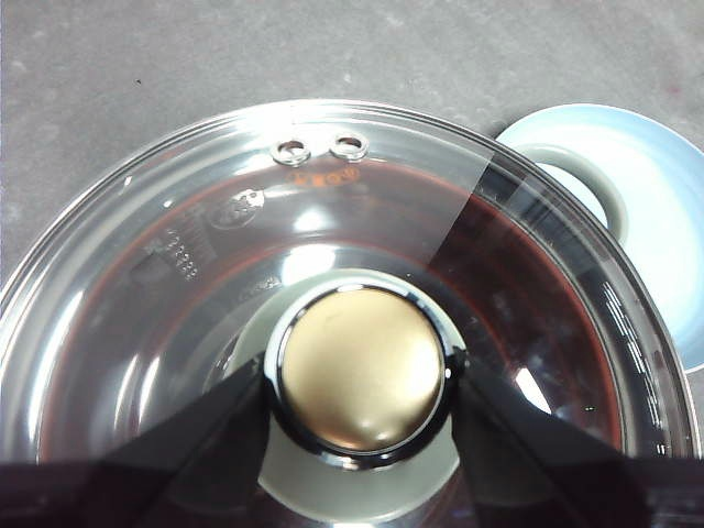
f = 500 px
[request] Camera distance of point (666, 196)? Tell me briefly.
[reply] It's about 383 millimetres away.
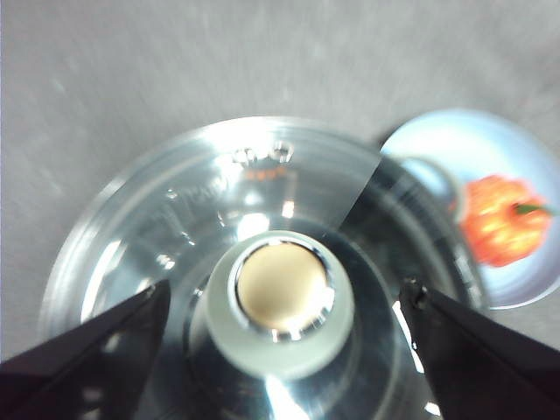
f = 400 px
[request] Camera distance of point (20, 81)? Tell me briefly.
[reply] It's about 446 millimetres away.
